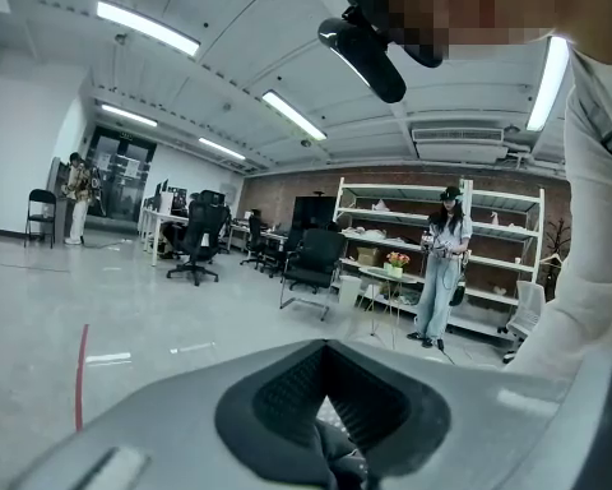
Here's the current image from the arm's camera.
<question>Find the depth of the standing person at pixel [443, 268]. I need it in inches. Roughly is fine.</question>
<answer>The depth is 61 inches.</answer>
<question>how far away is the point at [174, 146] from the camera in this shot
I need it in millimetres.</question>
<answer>Roughly 4328 millimetres.</answer>
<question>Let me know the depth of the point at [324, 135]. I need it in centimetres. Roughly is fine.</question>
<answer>Looks like 283 centimetres.</answer>
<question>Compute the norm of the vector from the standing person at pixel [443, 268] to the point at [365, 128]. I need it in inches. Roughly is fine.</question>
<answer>It's about 103 inches.</answer>
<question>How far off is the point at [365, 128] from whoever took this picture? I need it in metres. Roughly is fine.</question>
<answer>About 2.88 metres from the camera.</answer>
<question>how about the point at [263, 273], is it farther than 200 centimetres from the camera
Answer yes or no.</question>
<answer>yes</answer>
